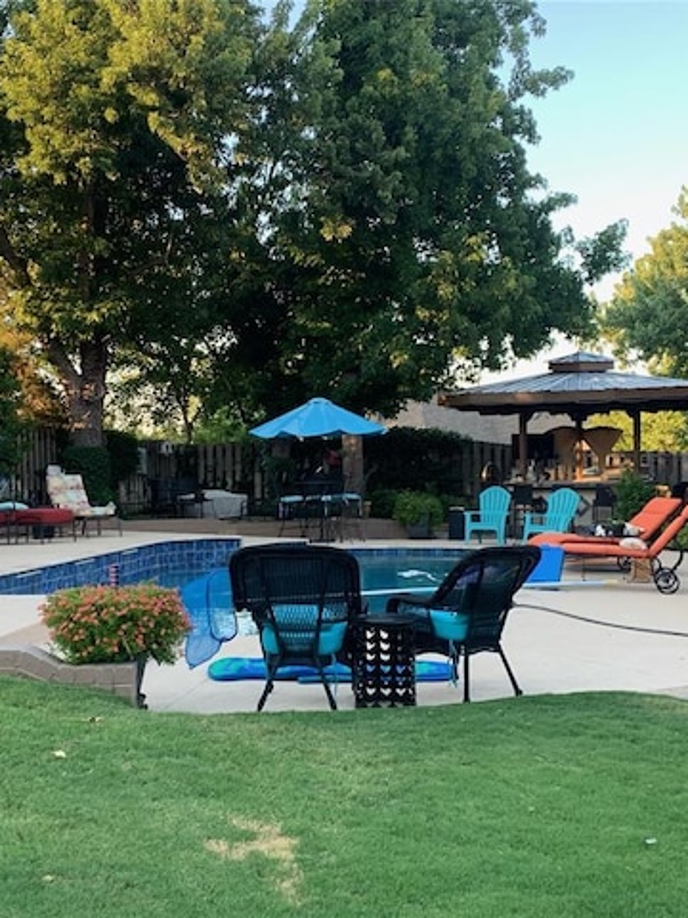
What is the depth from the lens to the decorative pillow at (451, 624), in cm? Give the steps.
Edges: (431, 624), (468, 624)
Real size across the line of sight ≈ 20.0 cm
Size in pixels = 468 - 431 = 37 px
Focal length ≈ 1040 px
Depth = focal length × real size / size in pixels = 1040 × 20.0 / 37 = 562.2 cm
